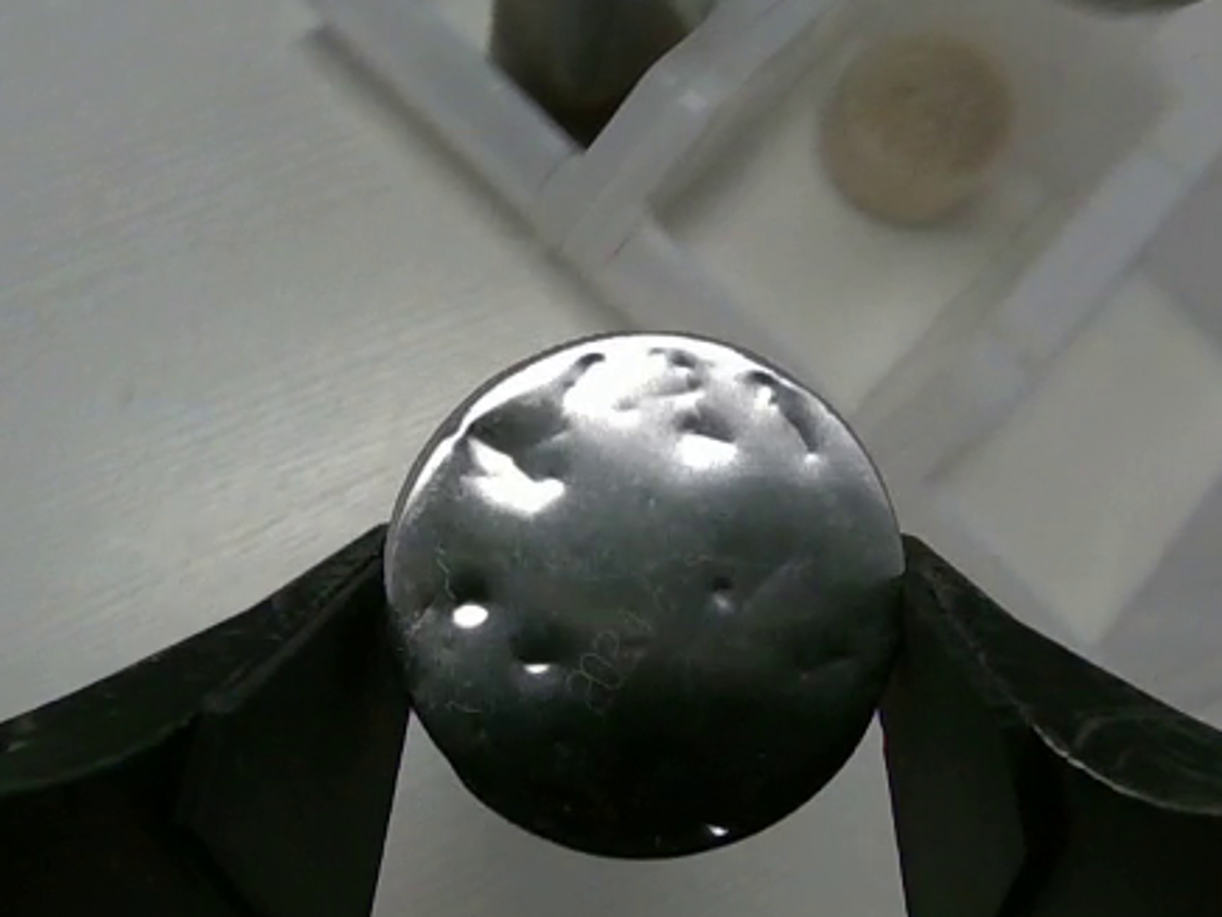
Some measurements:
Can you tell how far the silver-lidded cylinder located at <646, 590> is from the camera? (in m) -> The silver-lidded cylinder located at <646, 590> sits about 0.121 m away.
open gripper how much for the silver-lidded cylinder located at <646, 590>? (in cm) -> My estimate is 5.7 cm.
